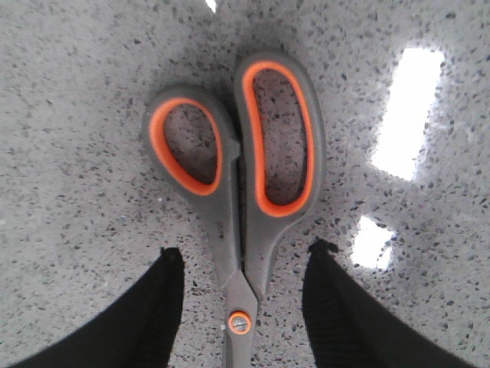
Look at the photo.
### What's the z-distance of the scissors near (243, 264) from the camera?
about 6.6 inches

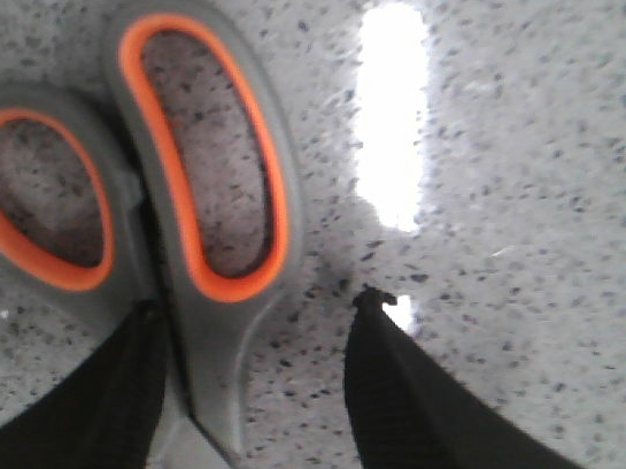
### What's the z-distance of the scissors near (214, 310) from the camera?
about 4.9 inches

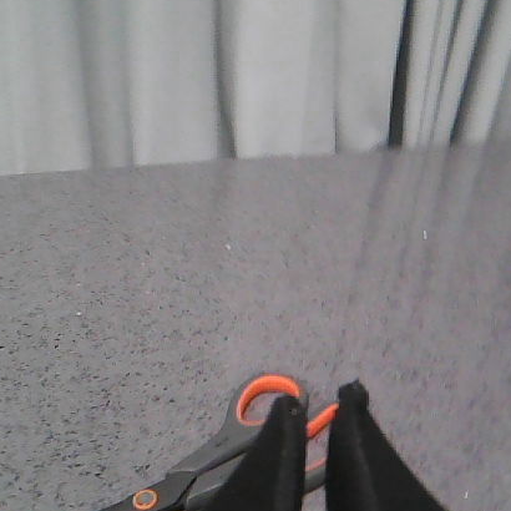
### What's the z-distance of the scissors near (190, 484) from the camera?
about 11.4 inches

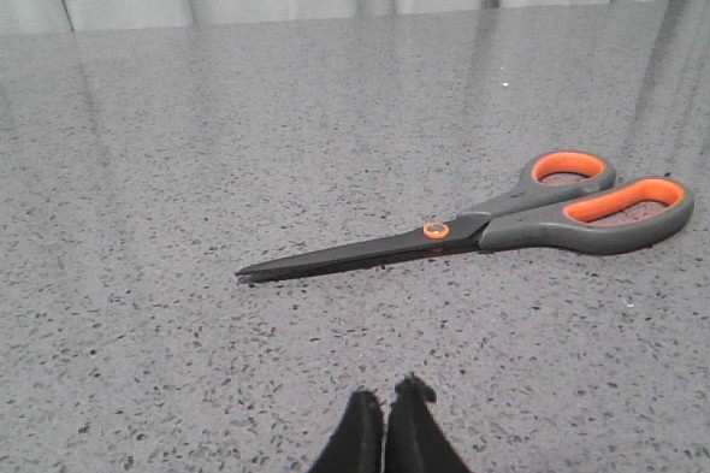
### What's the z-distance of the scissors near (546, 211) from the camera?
about 9.9 inches

